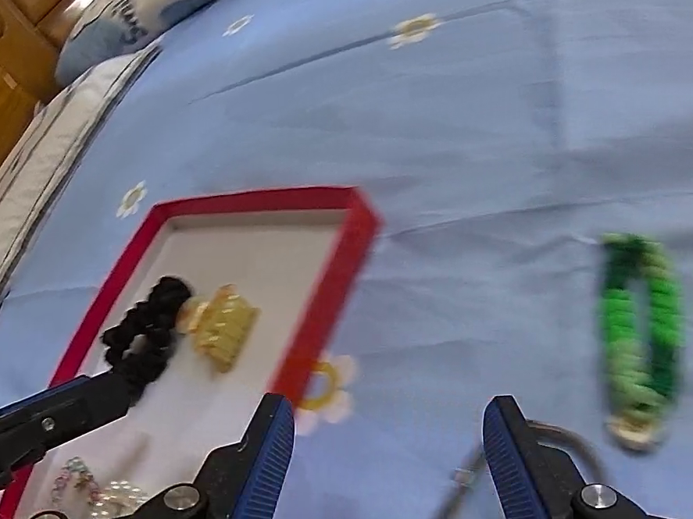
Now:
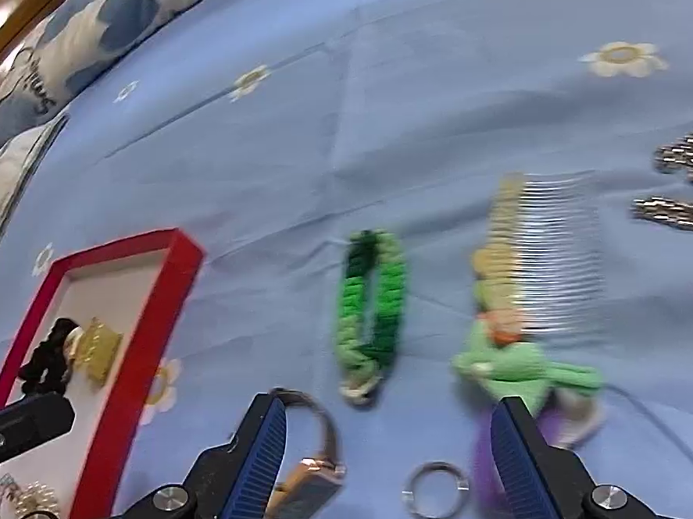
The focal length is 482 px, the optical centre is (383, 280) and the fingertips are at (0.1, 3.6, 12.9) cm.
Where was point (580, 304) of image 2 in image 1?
out of view
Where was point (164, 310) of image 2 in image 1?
[335, 288]
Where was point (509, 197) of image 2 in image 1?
out of view
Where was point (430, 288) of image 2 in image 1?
out of view
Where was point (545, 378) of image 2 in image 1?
out of view
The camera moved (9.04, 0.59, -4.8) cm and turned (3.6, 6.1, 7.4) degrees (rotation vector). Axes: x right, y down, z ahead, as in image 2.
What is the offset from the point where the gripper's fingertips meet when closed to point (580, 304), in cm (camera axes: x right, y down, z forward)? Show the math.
In image 1: out of view, so can't triangulate
Depth ~ 18.2 cm
Right of the camera ~ 7.9 cm
Down from the camera ~ 1.0 cm
Offset = (right, down, depth) - fingertips = (7.9, 1.0, 18.2) - (0.1, 3.6, 12.9) = (7.8, -2.6, 5.3) cm
Between the fingers? no
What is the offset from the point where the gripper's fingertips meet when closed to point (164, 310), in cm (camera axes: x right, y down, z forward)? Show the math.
In image 1: (335, 288)
Lens distortion: too large to triangulate
Depth ~ 27.8 cm
Right of the camera ~ -13.6 cm
Down from the camera ~ 1.8 cm
Offset = (right, down, depth) - fingertips = (-13.6, 1.8, 27.8) - (0.1, 3.6, 12.9) = (-13.7, -1.8, 14.9) cm
Between the fingers? no
